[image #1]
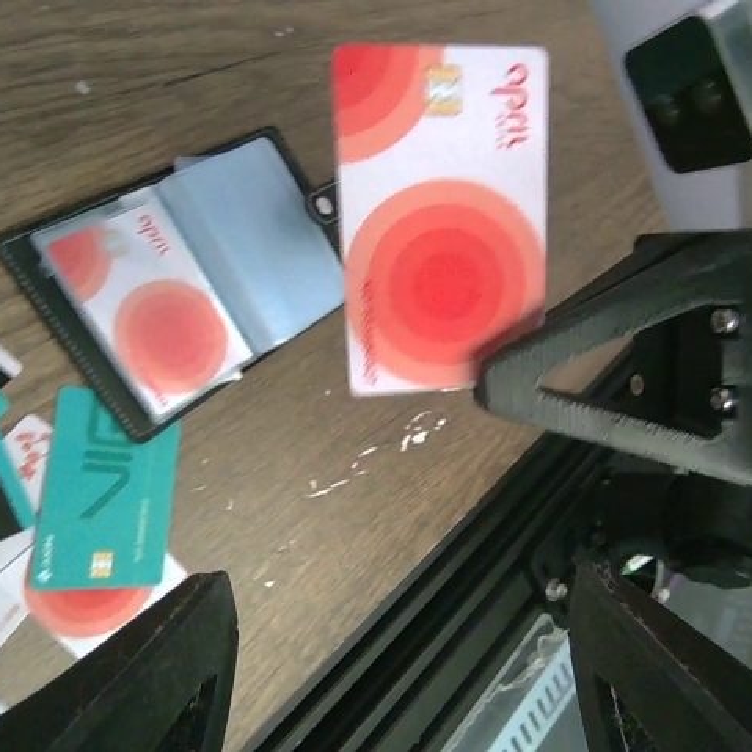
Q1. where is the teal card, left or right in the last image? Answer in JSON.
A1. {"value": "left"}

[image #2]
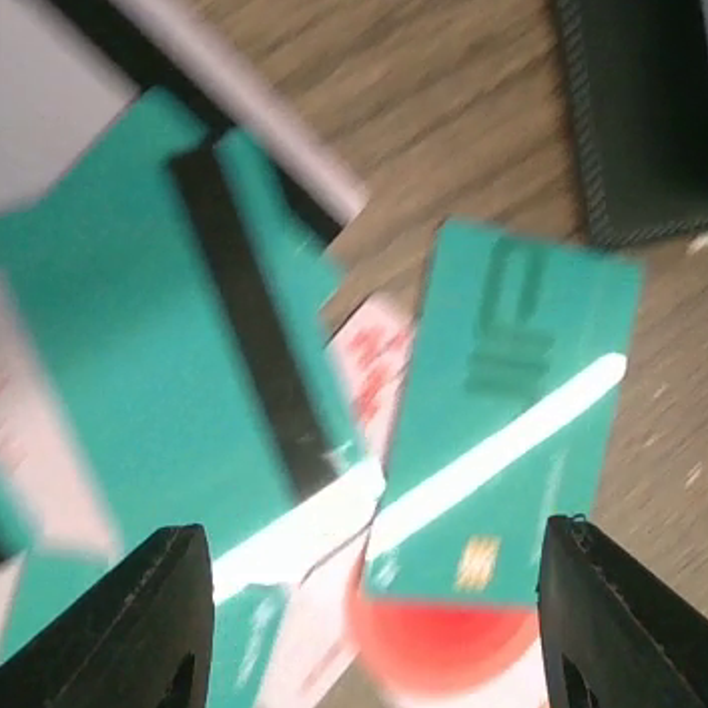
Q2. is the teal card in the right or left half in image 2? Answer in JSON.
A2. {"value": "right"}

